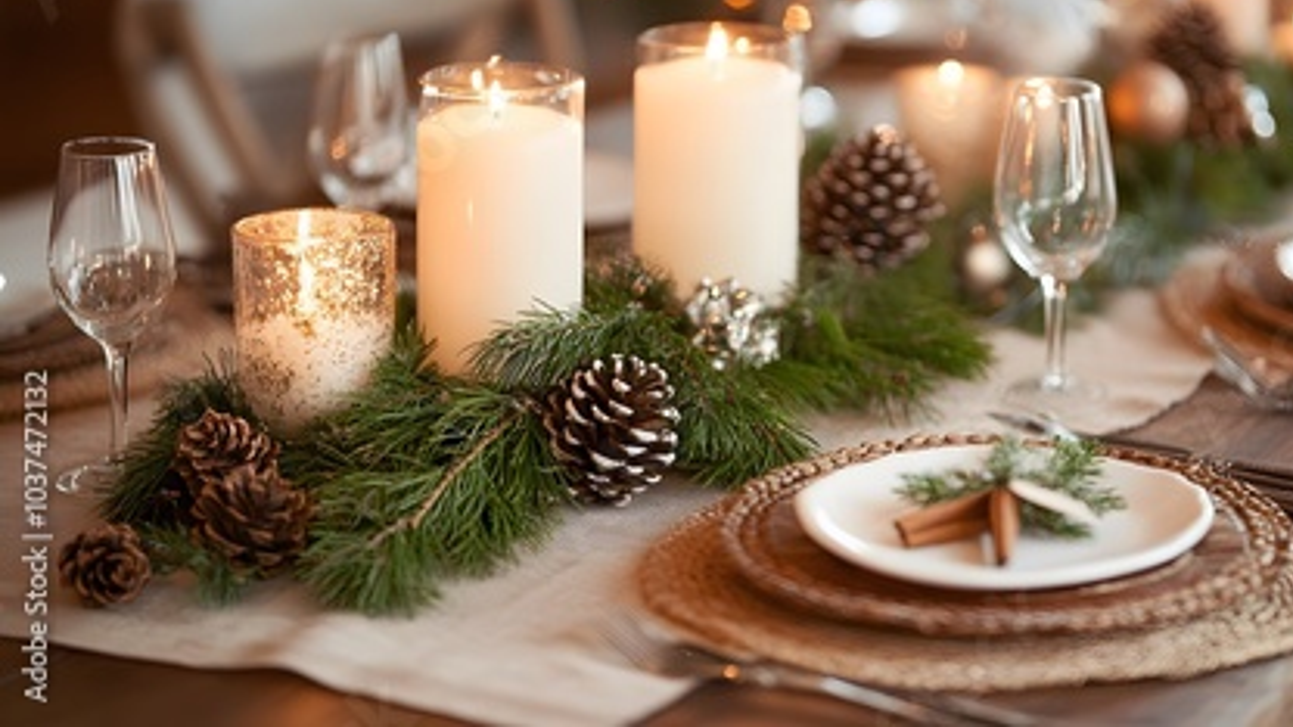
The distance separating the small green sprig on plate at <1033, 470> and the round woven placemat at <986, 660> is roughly 0.16m.
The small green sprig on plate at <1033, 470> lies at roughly 1.74m from the camera.
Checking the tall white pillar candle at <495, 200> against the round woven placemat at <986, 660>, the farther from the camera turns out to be the tall white pillar candle.
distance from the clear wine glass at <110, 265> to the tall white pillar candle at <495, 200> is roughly 0.21m
